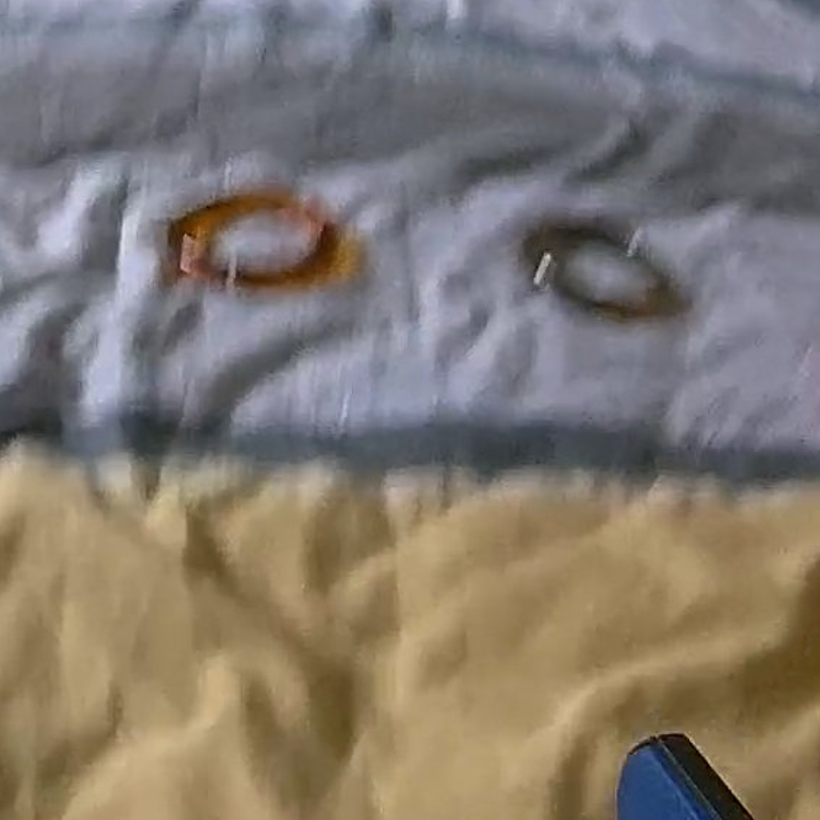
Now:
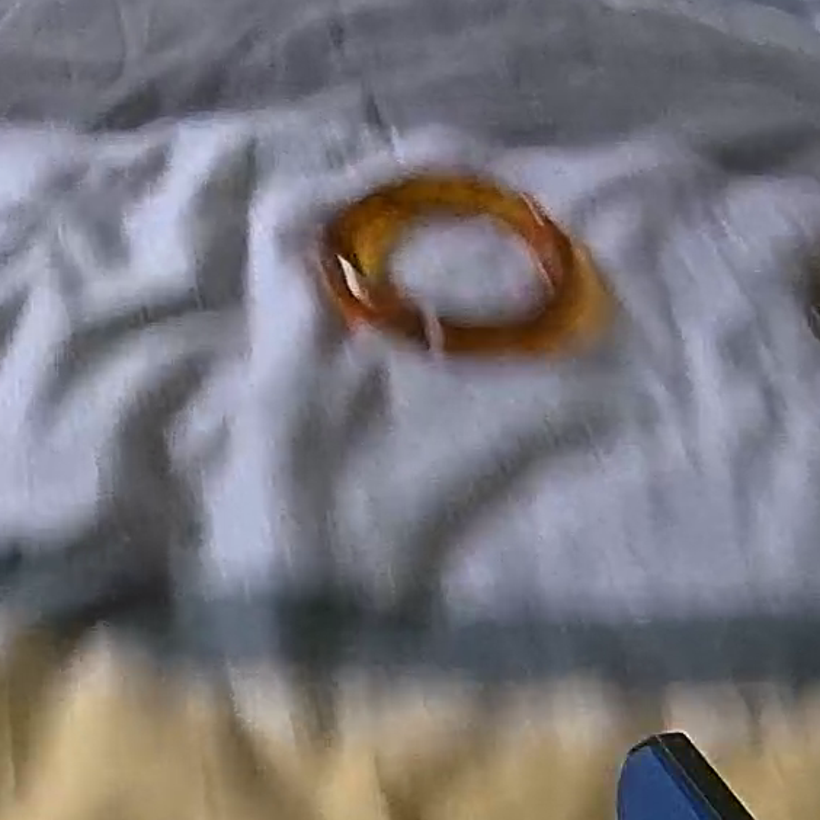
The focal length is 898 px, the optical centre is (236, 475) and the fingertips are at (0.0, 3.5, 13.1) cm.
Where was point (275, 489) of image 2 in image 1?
[126, 365]
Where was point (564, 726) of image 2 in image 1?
[305, 482]
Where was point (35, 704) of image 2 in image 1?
out of view
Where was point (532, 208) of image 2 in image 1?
[316, 205]
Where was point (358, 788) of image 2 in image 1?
[169, 510]
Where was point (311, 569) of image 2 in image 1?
[146, 406]
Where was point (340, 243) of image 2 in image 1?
[180, 231]
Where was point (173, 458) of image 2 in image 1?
[64, 353]
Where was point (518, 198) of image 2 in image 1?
[307, 199]
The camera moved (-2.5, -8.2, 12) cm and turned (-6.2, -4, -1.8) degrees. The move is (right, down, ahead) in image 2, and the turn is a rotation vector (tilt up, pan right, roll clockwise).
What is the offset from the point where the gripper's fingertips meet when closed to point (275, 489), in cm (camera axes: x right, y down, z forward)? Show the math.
In image 1: (126, 365)
Lens distortion: small
Without the rotation = (126, 365) rotated by (6.2, 4, 1.8) degrees = (193, 263)
Shift in y = 263 - 489 = -226 px
Pixels from centre = 263 - 475 = -212 px
Depth = (focal length * move down - pixels from centre * move ahead) / shift = (898 * (-8.2) - (-212) * 12) / (-226) = (-7363.6 - (-2544)) / (-226) = -4819.6 / (-226) = 21.3 cm
Right of the camera = (x - centre x) * depth / focal length = (275 - 236) * 21.3 / 898 = 0.9 cm
Down from the camera = (y - centre y) * depth / focal length = (489 - 475) * 21.3 / 898 = 0.3 cm
From the fingertips = (right, down, depth) - fingertips = (0.9, 0.3, 21.3) - (0.0, 3.5, 13.1) = (0.9, -3.2, 8.2) cm
Would closing now pinch that exact spot? no
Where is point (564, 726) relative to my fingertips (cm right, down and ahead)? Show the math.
In image 1: (305, 482)
Lens distortion: large, but it mostly cancels out here
Without the rotation = (305, 482) rotated by (6.2, 4, 1.8) degrees = (370, 387)
Shift in y = 387 - 726 = -339 px
Pixels from centre = 387 - 475 = -88 px
Depth = (focal length * move down - pixels from centre * move ahead) / shift = (898 * (-8.2) - (-88) * 12) / (-339) = (-7363.6 - (-1056)) / (-339) = -6307.6 / (-339) = 18.6 cm
Right of the camera ~ 7.3 cm
Down from the camera ~ 5.6 cm
From the fingertips = (right, down, depth) - fingertips = (7.3, 5.6, 18.6) - (0.0, 3.5, 13.1) = (7.3, 2.1, 5.5) cm
Would closing now pinch that exact spot? no
